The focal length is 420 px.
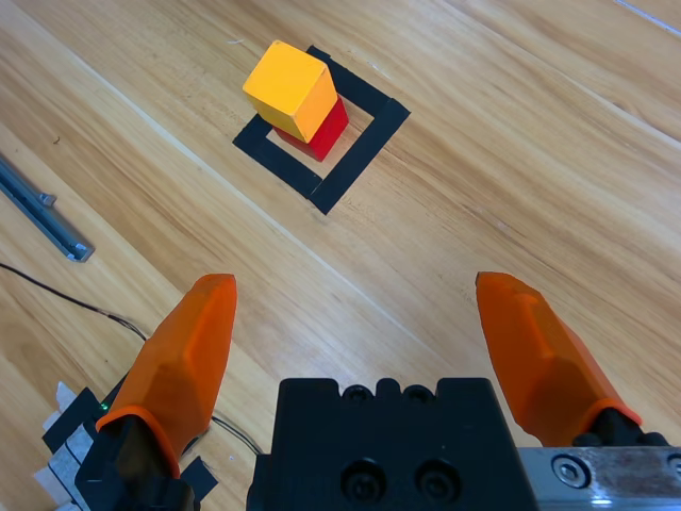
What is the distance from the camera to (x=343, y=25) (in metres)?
0.337

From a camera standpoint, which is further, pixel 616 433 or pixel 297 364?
pixel 297 364

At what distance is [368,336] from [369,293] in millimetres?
32

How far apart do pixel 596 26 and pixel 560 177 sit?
118mm

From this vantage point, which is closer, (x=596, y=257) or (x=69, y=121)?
(x=596, y=257)

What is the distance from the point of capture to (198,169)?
0.342m

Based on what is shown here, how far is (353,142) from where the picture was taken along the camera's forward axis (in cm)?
32.3

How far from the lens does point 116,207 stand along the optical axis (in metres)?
0.350

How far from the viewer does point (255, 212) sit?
1.079 feet

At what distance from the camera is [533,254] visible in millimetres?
291

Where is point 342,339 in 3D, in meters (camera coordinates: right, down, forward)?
(0.001, 0.054, 0.305)

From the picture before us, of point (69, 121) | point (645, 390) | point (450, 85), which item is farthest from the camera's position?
point (69, 121)

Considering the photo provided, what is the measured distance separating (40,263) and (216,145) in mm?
184

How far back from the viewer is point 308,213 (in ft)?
1.056

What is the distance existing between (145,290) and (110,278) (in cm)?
3.4

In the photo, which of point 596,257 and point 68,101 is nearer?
point 596,257

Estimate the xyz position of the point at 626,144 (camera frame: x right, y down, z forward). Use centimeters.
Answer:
(20.0, -8.4, 28.9)

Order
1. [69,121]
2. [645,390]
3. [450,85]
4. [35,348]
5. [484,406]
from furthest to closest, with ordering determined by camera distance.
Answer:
[69,121] → [35,348] → [450,85] → [645,390] → [484,406]

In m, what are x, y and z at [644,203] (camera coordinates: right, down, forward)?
(0.208, -0.041, 0.282)

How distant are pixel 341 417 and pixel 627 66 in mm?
345

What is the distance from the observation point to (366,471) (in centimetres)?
6.9

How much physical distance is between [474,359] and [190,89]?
314 millimetres

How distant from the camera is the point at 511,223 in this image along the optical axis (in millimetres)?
296
